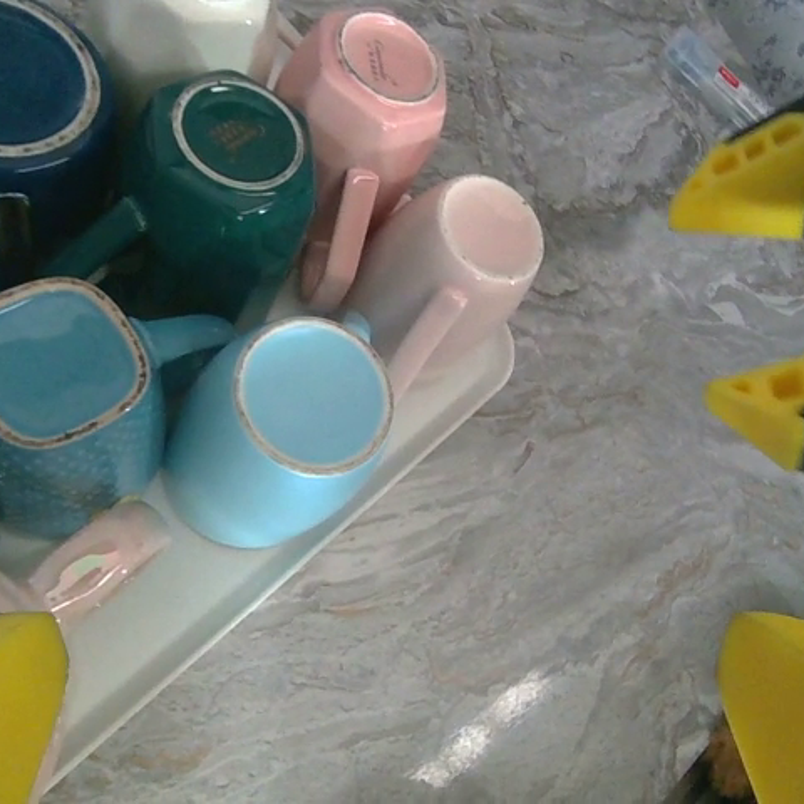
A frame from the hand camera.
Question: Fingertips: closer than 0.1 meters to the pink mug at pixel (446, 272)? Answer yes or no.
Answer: No.

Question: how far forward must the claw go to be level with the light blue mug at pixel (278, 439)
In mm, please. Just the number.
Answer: 118

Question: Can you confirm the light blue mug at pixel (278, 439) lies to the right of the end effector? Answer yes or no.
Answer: No.

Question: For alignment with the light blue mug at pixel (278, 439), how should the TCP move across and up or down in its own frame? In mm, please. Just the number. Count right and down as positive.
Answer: (-36, 31)

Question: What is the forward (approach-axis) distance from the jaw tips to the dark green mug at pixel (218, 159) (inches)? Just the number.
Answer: 6.7

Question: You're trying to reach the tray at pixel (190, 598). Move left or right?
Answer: left

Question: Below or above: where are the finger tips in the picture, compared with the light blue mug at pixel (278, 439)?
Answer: Below.

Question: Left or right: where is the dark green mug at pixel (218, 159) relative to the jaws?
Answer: left

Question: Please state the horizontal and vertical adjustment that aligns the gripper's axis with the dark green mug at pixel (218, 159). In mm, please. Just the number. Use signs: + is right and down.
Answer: (-60, -50)

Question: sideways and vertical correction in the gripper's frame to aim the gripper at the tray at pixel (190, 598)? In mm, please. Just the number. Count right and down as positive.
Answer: (-86, 128)

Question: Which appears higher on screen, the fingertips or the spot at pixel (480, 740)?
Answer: The fingertips.

